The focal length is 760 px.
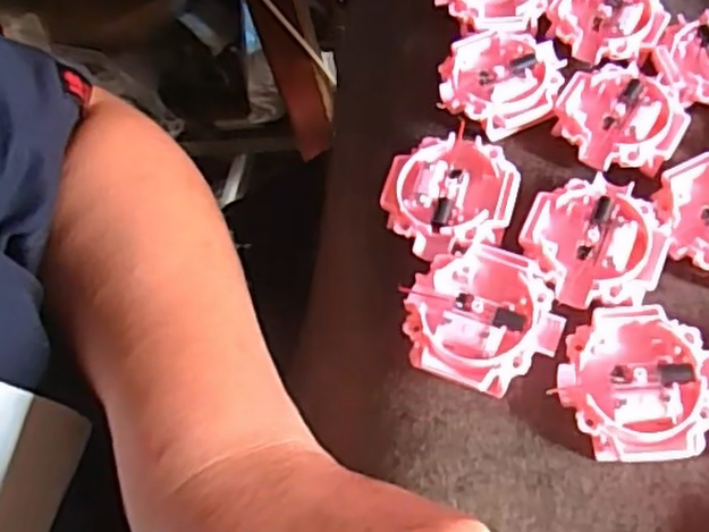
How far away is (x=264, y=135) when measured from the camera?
105.9 cm

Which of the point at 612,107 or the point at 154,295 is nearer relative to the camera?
the point at 154,295

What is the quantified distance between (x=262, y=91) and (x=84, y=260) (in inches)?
30.37

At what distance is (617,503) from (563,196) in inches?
4.44

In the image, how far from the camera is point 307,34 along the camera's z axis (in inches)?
28.95

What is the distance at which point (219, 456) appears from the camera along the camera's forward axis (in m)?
0.23

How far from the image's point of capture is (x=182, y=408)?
0.791 ft

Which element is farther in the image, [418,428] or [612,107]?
[612,107]

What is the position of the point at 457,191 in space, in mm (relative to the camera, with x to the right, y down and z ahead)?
(42, -30, 298)

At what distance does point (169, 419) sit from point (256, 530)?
0.167ft

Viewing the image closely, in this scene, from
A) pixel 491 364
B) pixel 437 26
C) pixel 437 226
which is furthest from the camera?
pixel 437 26

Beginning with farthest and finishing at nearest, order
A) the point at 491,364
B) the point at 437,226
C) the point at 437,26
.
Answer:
the point at 437,26 → the point at 437,226 → the point at 491,364

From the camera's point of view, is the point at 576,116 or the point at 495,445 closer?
the point at 495,445

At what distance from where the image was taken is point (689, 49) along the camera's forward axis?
318 mm

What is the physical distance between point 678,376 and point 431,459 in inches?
3.48

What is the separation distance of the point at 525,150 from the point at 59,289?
7.54 inches

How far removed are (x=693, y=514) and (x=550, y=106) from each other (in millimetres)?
166

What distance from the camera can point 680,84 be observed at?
1.005 feet

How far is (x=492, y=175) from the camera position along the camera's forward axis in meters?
0.30

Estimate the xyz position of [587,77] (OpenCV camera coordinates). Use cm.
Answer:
(10.1, -8.2, 31.5)

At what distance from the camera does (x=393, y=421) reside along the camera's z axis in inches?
10.81

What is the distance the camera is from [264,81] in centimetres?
102.5

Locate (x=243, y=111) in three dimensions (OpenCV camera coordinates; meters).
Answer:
(-0.148, -0.213, 1.047)
